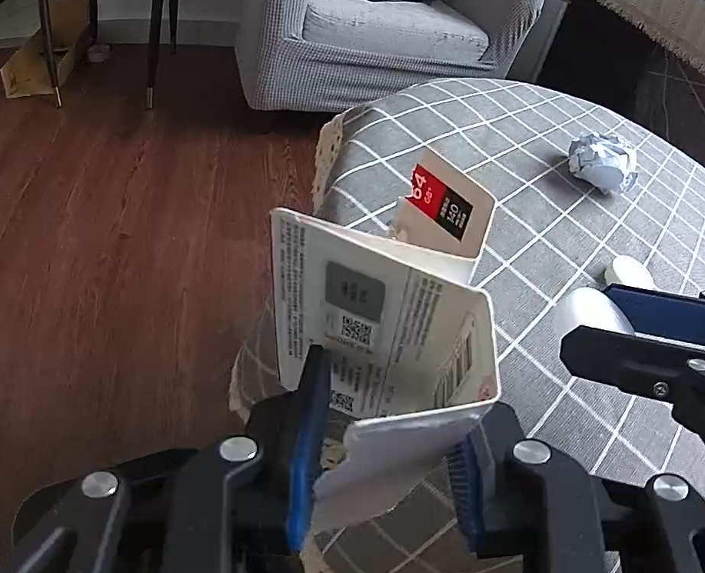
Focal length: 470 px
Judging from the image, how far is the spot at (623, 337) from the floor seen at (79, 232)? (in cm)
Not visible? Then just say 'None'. My estimate is 97.0 cm.
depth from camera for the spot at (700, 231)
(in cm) Roughly 32.0 cm.
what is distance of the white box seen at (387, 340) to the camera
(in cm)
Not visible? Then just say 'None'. Estimated at 11.3 cm.
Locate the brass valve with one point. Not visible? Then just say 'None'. None
